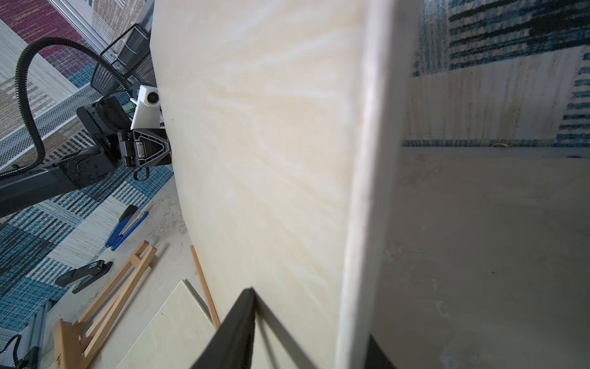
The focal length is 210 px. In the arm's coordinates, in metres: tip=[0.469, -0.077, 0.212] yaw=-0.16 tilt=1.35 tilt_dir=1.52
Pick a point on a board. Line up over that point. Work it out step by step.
Board: at (272, 160)
Where the gripper would land: (293, 301)
Offset right in the picture ≈ 0.025 m, ignoring height (the point only appears left of the landing spot because of the viewpoint)
Offset up in the picture ≈ 0.007 m
Picture right, in the arm's axes = (cos(yaw), sin(yaw)) = (cos(-0.16), sin(-0.16)) = (0.987, -0.159)
Picture up, in the arm's axes = (-sin(yaw), cos(yaw)) = (0.159, 0.987)
Move = offset right × picture right + offset up × picture up = 0.025 × (0.987, -0.159) + 0.007 × (0.159, 0.987) = (0.026, 0.003) m
New position = tip + move = (0.469, -0.077) + (0.026, 0.003) = (0.495, -0.074) m
Distance to move = √(0.026² + 0.003²) = 0.026 m
Lined up before the move (within 0.02 m)? 0.026 ≥ 0.02, so no
